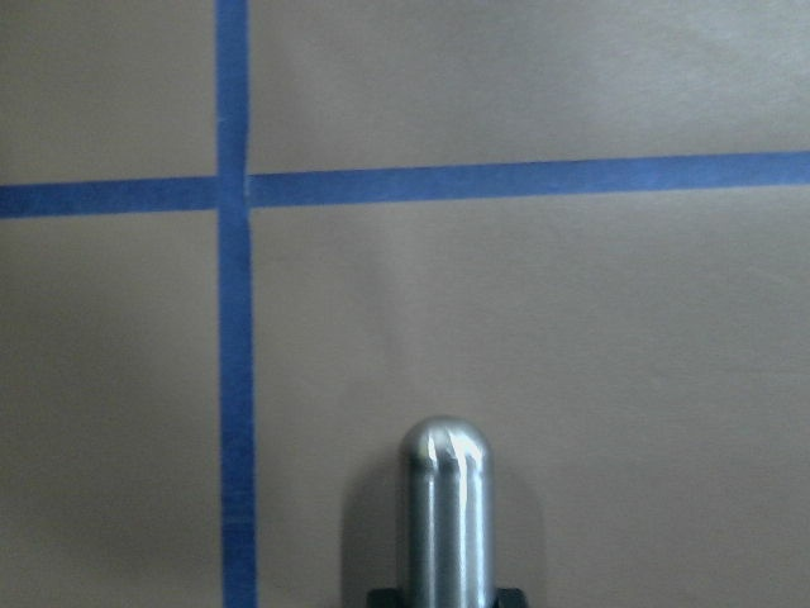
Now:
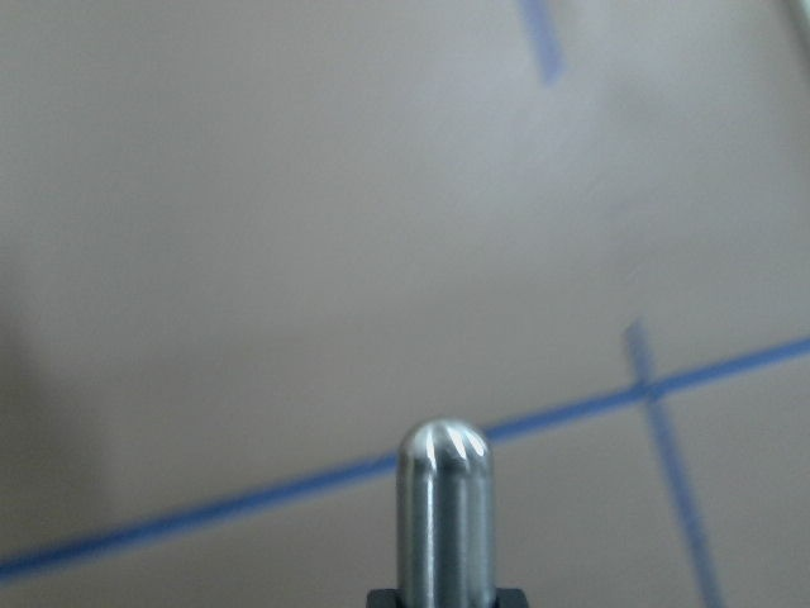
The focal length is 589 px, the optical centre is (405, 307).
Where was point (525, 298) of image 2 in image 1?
out of view
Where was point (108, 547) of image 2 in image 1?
[615, 178]
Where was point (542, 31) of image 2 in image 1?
out of view
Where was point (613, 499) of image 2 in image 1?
out of view
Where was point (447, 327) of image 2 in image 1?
out of view
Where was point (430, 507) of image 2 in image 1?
moved
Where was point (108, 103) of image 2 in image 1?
out of view
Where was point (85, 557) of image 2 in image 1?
[578, 186]
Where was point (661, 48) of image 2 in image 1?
out of view
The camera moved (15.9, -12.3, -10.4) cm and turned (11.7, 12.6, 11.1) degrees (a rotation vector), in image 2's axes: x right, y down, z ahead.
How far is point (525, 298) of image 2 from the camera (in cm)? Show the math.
Same point in image 1: out of view, so can't triangulate
Depth ≈ 35.3 cm
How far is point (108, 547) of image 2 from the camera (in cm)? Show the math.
Same point in image 1: (615, 178)
Lens distortion: small
With the camera's turn undone = (615, 178) rotated by (-11.7, -12.6, -11.1) degrees = (459, 280)
Parallax in x = 459 − 108 = 351 px
Pixels from centre = 459 − 405 = 54 px
Depth = (focal length × move right − pixels from centre × move ahead) ÷ parallax = (589 × 15.9 − 54 × (-10.4)) ÷ 351 = (9365.1 − (-561.6)) ÷ 351 = 9926.7 ÷ 351 = 28.3 cm
